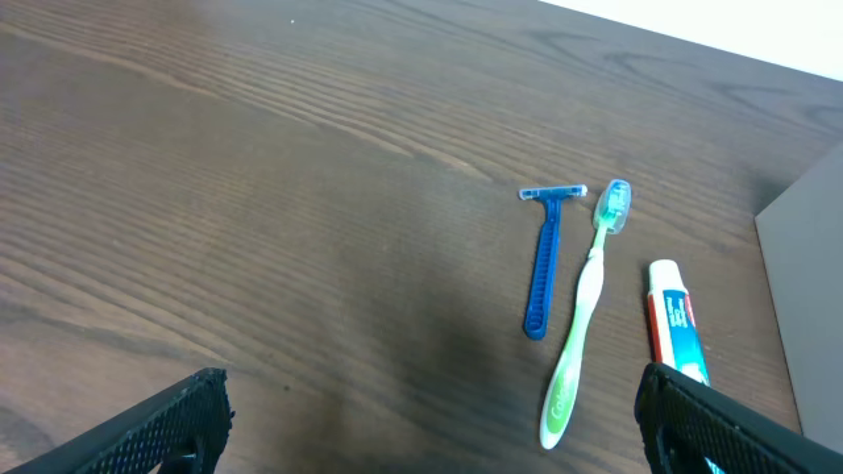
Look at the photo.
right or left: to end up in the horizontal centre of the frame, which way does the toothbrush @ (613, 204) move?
left
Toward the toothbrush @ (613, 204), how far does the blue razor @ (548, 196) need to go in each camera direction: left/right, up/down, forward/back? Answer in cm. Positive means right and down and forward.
[4.0, 0.6, -1.2]
